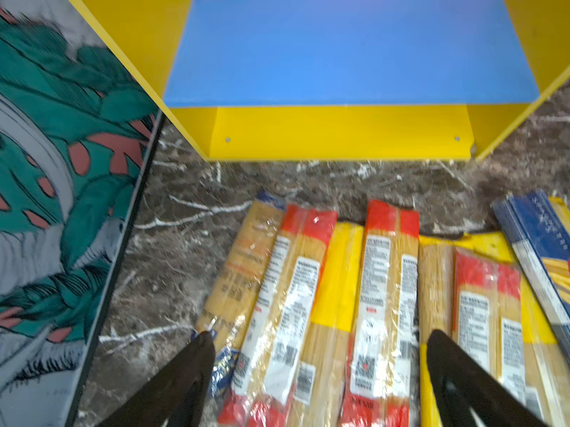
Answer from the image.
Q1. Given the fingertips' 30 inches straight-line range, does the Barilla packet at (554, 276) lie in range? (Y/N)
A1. Y

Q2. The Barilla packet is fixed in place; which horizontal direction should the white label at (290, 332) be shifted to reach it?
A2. Right

